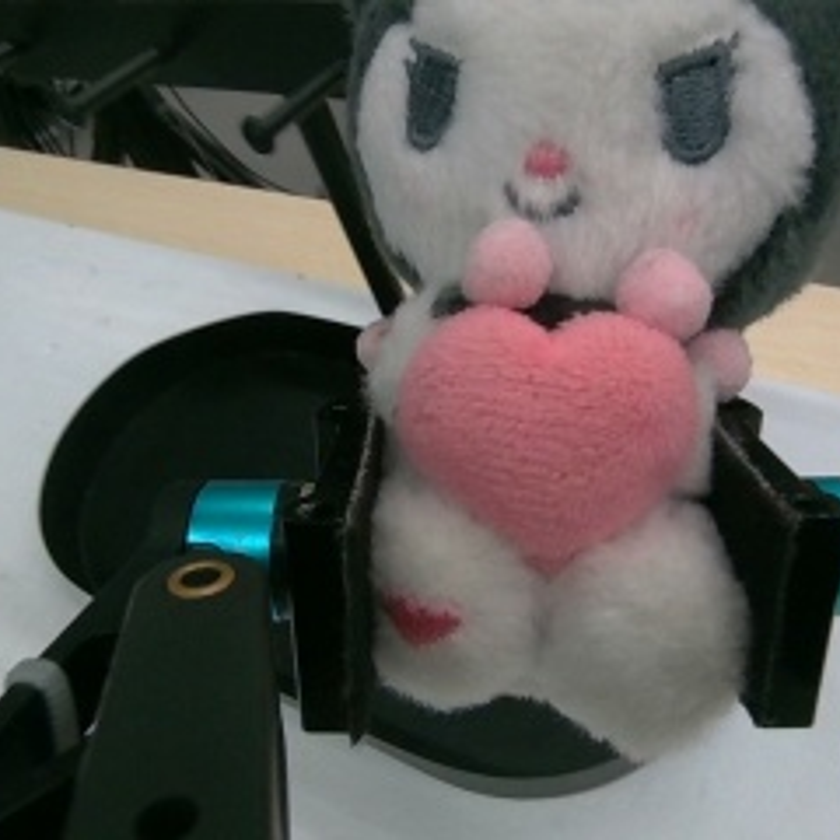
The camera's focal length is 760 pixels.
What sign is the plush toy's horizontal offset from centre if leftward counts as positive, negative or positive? negative
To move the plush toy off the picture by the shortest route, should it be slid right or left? right
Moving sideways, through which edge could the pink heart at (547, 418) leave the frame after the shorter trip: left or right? right
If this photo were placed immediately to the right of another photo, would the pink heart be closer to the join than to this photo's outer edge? no
